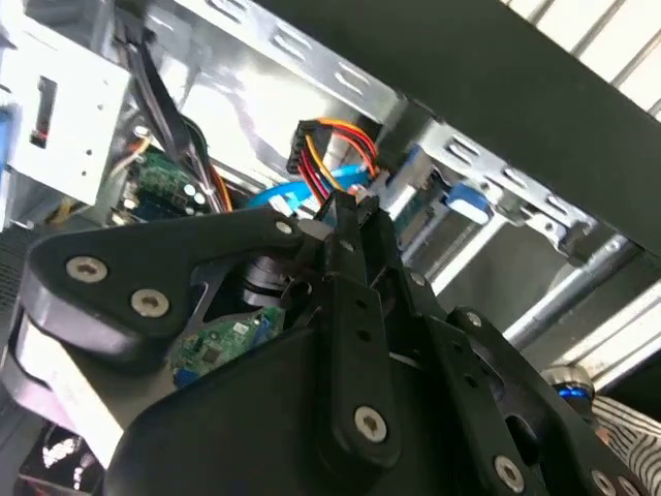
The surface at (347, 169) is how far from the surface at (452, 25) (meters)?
0.114m
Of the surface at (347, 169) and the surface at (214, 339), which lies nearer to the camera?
the surface at (347, 169)
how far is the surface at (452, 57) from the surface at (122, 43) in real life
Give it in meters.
0.128m
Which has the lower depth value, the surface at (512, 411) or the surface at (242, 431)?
the surface at (242, 431)
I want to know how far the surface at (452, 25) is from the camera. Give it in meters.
0.121m
